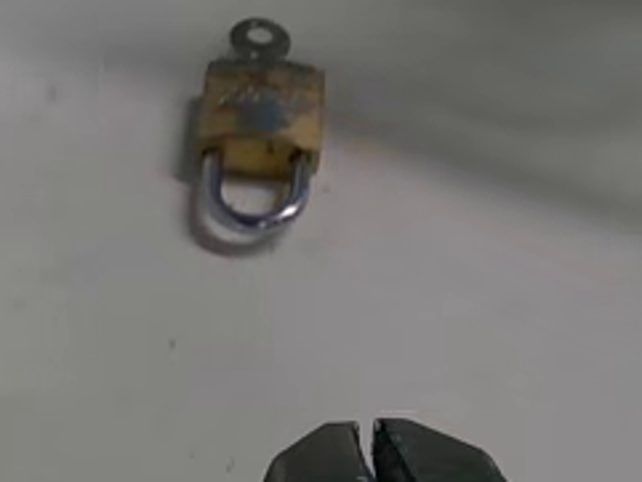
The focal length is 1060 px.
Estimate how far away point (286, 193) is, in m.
0.192
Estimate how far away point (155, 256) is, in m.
0.183
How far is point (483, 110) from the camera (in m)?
0.209
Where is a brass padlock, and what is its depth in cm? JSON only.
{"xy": [259, 110], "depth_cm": 19.0}
